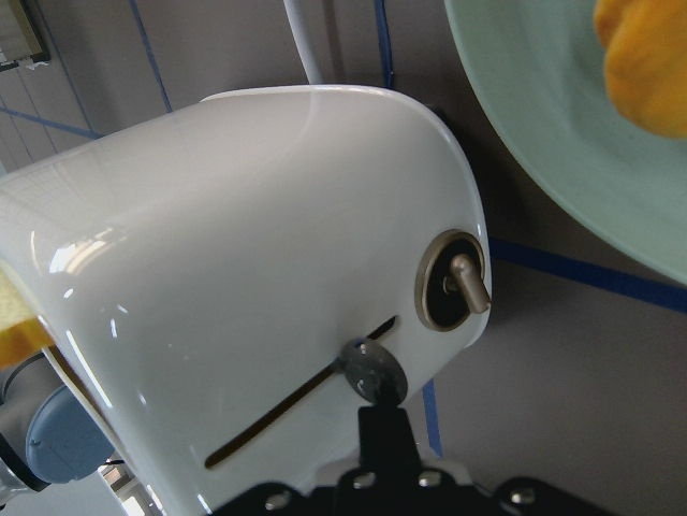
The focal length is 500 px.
Tell me the distance from the viewpoint to the point at (461, 419).
30.8 cm
How far apart, point to point, are the point at (516, 181) and the point at (194, 277)?
13.0 cm
From the camera, how far is the point at (105, 240)?
14.0 cm
I want to know how far the point at (112, 108) is from the camera.
50.0 cm
